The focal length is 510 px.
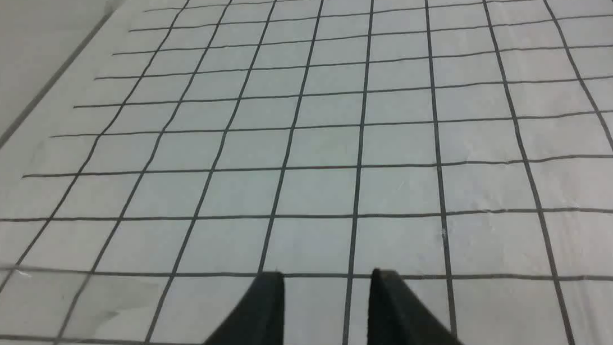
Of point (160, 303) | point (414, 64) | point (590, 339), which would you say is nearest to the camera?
point (590, 339)

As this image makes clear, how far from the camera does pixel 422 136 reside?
330 mm

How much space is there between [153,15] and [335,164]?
31.7 cm

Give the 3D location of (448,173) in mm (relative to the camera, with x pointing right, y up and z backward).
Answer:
(84, -1, -302)

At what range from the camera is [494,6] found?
440 millimetres

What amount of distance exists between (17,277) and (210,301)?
121mm

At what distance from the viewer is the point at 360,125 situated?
34.8 centimetres

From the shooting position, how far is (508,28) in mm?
411

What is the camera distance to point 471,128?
0.329 m

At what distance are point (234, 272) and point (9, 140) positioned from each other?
0.810ft

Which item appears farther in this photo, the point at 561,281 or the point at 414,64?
the point at 414,64

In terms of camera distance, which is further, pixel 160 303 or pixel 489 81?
pixel 489 81

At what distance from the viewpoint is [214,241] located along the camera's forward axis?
0.950ft

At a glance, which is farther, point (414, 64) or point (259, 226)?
point (414, 64)

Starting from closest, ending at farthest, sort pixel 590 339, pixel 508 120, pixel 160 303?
1. pixel 590 339
2. pixel 160 303
3. pixel 508 120

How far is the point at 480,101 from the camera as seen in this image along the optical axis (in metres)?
0.347

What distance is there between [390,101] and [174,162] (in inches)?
6.20

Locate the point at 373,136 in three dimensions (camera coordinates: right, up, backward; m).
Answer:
(0.044, 0.024, -0.336)

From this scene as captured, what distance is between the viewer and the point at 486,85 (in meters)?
0.360

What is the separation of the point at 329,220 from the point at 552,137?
14.7cm

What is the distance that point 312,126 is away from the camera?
0.356 m

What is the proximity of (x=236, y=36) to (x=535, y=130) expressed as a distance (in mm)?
275

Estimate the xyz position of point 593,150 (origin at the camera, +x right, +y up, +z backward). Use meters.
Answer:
(0.168, 0.013, -0.298)
